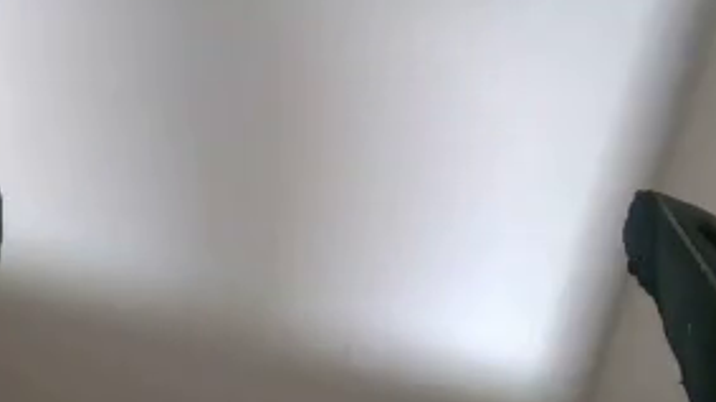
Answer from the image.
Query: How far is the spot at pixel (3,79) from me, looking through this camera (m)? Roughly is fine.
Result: The depth is 0.35 m.
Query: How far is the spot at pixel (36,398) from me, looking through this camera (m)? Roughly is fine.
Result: The depth is 0.36 m.
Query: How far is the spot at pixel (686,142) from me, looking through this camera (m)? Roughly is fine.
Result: The depth is 0.35 m.
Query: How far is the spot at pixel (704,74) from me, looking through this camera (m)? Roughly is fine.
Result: The depth is 0.36 m.
